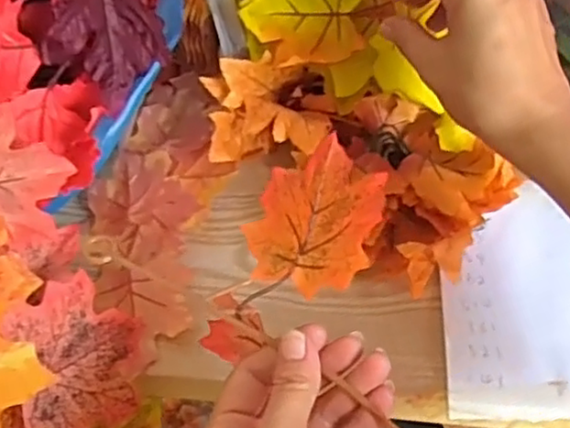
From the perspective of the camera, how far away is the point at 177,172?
1.723 ft

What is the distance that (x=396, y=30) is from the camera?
394 mm

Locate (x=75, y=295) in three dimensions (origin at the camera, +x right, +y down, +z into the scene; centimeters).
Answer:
(-12.0, 4.7, 40.5)

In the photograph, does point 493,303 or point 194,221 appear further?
point 194,221

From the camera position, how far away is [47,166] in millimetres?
403

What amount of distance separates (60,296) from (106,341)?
3.9 cm

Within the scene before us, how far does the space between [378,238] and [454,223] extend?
54 millimetres

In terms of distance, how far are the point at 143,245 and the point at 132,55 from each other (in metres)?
0.13

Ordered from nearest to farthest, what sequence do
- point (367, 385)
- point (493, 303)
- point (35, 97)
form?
point (367, 385) < point (493, 303) < point (35, 97)

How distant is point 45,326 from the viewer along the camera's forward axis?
1.274ft

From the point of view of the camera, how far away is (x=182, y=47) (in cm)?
56.5

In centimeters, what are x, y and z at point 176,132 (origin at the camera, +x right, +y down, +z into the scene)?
(-8.4, -6.4, 54.2)

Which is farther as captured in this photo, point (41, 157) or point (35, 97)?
point (35, 97)

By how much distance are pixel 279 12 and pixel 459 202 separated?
178mm

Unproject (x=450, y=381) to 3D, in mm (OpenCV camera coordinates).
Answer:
(100, 101, 401)

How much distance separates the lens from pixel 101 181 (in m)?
0.52

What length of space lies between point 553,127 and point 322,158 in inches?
4.51

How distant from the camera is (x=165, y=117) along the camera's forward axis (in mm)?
553

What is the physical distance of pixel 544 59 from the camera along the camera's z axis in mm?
335

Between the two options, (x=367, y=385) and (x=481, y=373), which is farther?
(x=481, y=373)

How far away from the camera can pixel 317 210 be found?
343mm

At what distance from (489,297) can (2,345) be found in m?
0.29

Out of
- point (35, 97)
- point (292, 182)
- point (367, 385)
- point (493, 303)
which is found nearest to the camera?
point (367, 385)
